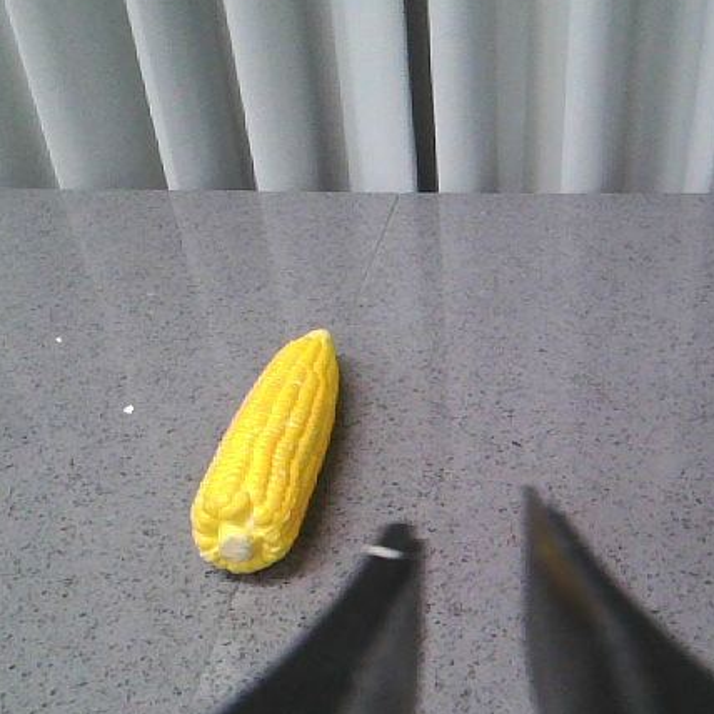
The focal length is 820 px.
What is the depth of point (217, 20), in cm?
71.8
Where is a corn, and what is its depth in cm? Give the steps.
Location: (251, 506)
Endpoints: (227, 431), (319, 466)
Size in pixels = sqrt((319 - 227)^2 + (466 - 431)^2) = 98 px
True size: about 4.6 cm
Depth = focal length * true size / size in pixels = 820 * 4.6 / 98 = 38.5 cm
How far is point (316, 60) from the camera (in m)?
0.731
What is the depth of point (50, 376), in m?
0.516
